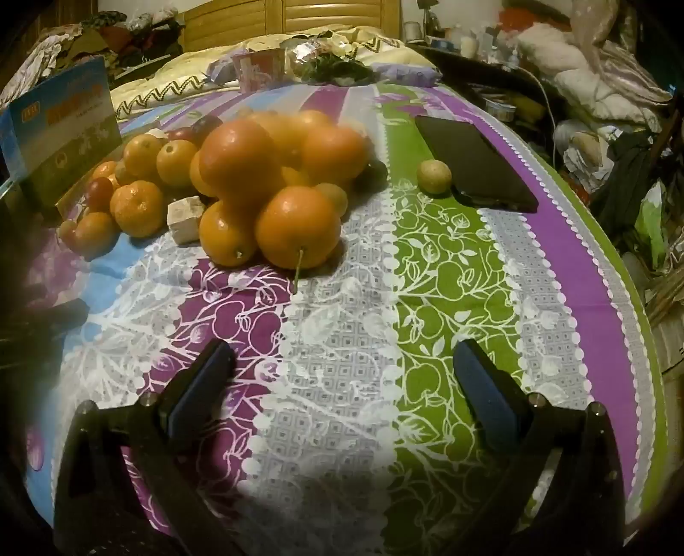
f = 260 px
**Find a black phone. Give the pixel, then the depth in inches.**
(475, 164), 7 inches

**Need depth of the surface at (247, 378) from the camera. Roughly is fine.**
4 inches

